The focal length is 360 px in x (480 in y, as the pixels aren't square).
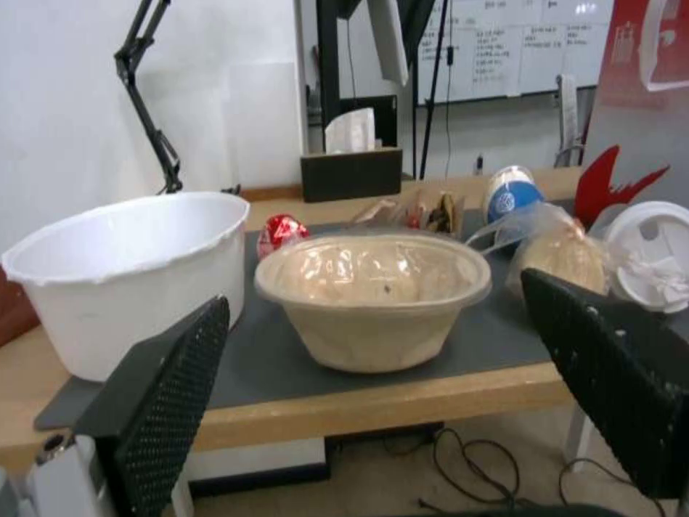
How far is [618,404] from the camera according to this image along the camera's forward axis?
83 mm

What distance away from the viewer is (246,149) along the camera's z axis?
82.2cm

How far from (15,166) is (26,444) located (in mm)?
811

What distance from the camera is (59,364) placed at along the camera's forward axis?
13.88 inches

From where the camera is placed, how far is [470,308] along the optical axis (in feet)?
1.27

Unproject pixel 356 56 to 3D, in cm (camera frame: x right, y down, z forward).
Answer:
(9.6, -112.2, 262.5)

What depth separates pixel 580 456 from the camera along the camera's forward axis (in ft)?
3.66

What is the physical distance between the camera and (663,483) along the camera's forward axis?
73 millimetres

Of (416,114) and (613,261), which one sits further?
(416,114)

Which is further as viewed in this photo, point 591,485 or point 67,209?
point 591,485

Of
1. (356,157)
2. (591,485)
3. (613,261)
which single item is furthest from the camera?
(591,485)

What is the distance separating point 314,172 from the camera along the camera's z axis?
0.78 meters

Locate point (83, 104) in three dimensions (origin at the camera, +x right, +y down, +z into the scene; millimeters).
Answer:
(-599, -265, 806)

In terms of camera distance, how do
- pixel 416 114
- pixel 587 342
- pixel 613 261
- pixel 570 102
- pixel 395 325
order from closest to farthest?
pixel 587 342, pixel 395 325, pixel 613 261, pixel 570 102, pixel 416 114

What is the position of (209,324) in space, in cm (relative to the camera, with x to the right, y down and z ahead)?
(-4.0, 1.5, 10.6)

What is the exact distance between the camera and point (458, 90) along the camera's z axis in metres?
2.66

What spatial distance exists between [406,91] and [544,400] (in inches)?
105.75

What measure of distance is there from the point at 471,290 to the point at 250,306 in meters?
0.26

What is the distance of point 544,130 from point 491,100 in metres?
0.55

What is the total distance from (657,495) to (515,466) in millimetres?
1293

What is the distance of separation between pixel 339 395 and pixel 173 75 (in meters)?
0.76

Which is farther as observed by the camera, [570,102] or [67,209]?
[570,102]

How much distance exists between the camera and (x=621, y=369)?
0.08 metres
